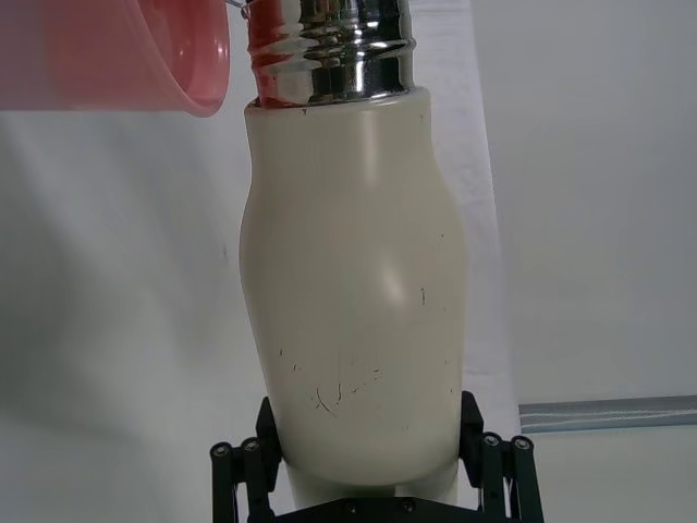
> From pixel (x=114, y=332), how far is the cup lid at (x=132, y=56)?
15 centimetres
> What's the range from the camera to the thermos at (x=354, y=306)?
11 centimetres
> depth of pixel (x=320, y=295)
11 centimetres
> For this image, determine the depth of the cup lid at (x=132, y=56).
9 centimetres
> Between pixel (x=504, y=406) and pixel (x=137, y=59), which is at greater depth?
Pixel (x=504, y=406)
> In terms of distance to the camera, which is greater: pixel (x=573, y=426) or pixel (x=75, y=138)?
Pixel (x=573, y=426)
